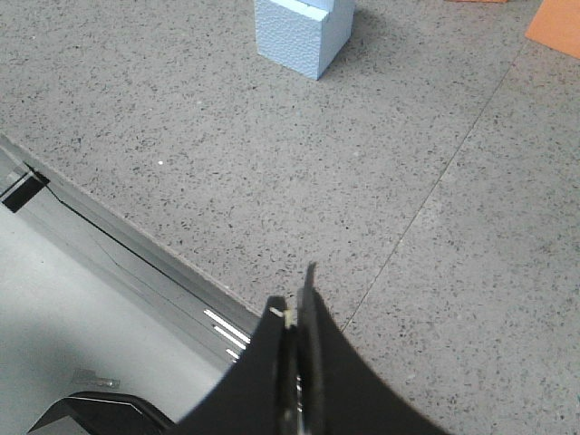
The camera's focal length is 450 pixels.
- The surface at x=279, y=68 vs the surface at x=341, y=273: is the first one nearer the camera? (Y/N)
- N
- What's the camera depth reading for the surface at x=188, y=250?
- around 30.2 cm
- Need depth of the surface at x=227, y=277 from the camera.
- around 29.3 cm
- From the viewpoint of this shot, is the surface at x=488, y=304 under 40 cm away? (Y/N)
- Y
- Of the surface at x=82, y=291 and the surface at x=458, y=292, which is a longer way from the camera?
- the surface at x=82, y=291
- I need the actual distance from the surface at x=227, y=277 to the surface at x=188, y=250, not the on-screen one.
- around 3.3 cm
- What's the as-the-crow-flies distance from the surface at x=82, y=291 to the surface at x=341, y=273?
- around 102.4 cm
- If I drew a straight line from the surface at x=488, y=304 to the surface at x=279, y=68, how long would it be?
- around 24.5 cm
